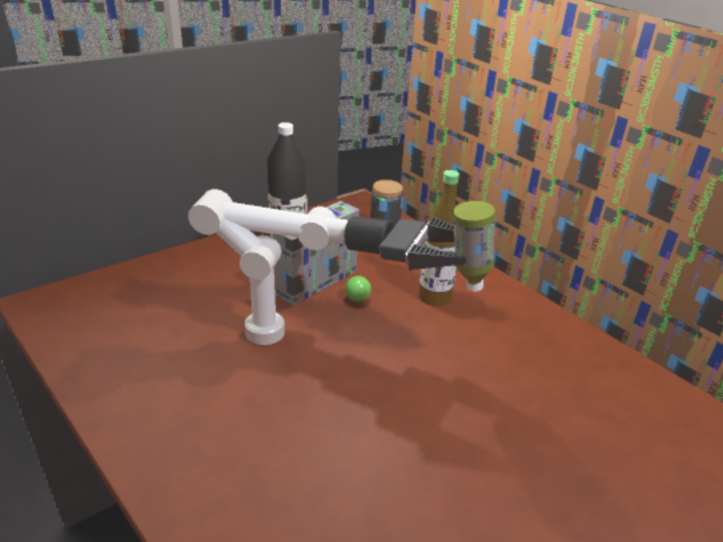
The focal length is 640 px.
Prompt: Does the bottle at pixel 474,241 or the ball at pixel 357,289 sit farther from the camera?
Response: the ball

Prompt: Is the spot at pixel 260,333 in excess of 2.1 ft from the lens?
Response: yes

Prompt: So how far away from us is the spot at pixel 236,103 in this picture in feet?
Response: around 5.6 ft

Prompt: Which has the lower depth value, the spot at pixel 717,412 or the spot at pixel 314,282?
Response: the spot at pixel 717,412

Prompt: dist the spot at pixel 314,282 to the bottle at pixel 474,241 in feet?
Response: around 1.5 ft

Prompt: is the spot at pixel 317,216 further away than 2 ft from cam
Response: yes

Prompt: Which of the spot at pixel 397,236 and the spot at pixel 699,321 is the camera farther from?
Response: the spot at pixel 699,321

